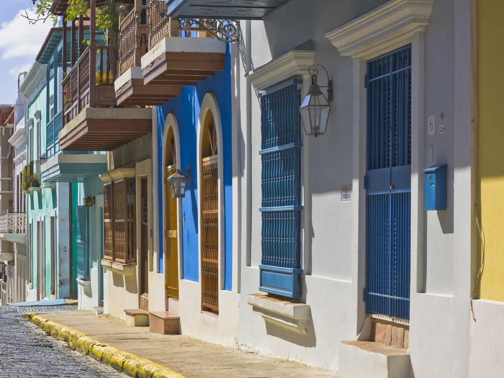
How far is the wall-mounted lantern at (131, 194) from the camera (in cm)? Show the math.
Opposite edges: (130, 186), (131, 204)
True size ~ 34.7 cm
Apparent size = sqrt((131 - 130)**2 + (204 - 186)**2) = 18 px
Focal length ~ 880 px
Distance from the camera = focal length * true size / apparent size = 880 * 34.7 / 18 = 1696.4 cm
